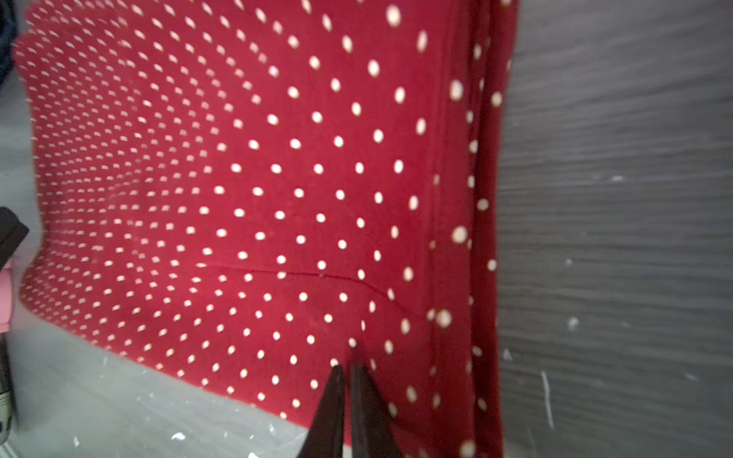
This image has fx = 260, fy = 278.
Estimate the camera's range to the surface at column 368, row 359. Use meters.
0.102 m

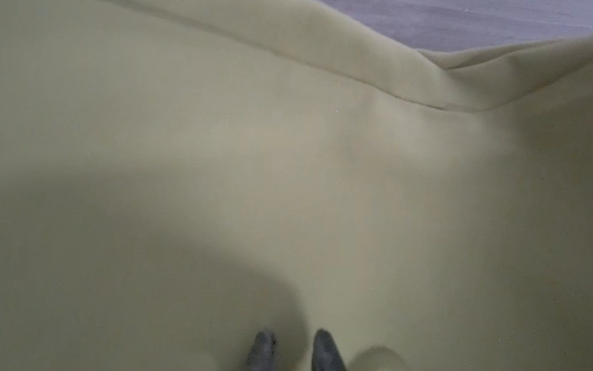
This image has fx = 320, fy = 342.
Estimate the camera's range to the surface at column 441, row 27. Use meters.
0.157 m

